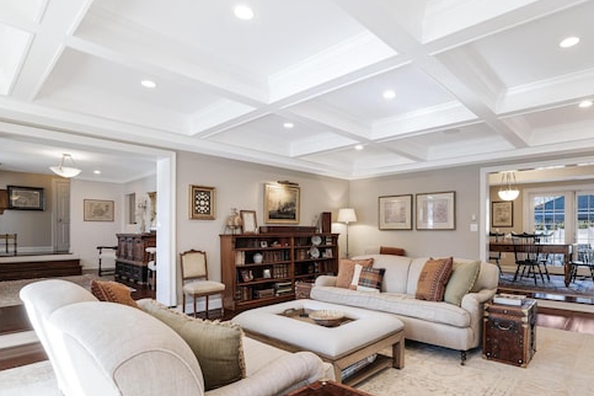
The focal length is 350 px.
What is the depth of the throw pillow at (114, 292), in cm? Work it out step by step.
Edge pixels: (91, 292), (135, 301)
True size ≈ 24.7 cm
Apparent size = √((135 − 91)² + (301 − 292)²) = 45 px
Depth = focal length × true size ÷ apparent size = 350 × 24.7 ÷ 45 = 192.1 cm
